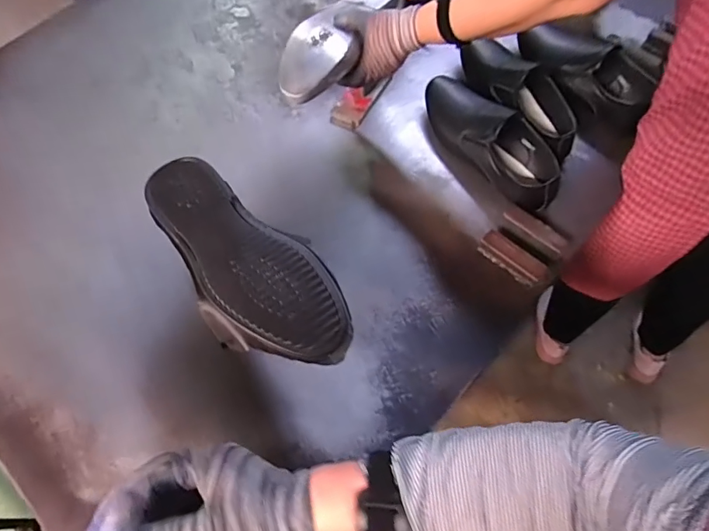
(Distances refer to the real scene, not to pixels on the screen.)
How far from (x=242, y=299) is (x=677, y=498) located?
380mm

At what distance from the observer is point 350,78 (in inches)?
28.93

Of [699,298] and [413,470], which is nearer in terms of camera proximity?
[413,470]

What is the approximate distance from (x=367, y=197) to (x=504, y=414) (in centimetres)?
85.9

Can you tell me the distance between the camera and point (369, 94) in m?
0.856

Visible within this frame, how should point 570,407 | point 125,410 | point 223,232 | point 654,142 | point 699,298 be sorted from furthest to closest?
point 570,407
point 699,298
point 654,142
point 125,410
point 223,232

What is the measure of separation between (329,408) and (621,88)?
2.443 feet

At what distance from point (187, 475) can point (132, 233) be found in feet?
1.802

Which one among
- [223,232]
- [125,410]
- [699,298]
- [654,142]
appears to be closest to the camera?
[223,232]

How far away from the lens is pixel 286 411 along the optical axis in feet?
1.967

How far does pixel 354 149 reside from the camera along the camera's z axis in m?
0.831

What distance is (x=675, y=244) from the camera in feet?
2.473

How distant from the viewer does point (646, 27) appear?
92.6 centimetres

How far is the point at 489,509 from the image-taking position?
0.938ft

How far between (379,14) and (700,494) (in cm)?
67.1

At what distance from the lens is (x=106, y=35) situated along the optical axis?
1.007 metres

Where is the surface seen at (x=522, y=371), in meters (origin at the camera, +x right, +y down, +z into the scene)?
(0.497, 0.319, 1.354)

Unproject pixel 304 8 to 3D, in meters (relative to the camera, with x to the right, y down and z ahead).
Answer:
(-0.109, -0.546, 1.009)

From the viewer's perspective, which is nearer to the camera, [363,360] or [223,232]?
[223,232]

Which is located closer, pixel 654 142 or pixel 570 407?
pixel 654 142

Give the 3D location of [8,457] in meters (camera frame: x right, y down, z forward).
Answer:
(-0.469, 0.261, 0.582)

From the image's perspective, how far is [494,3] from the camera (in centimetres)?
60.8

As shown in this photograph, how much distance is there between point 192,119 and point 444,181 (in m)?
0.476
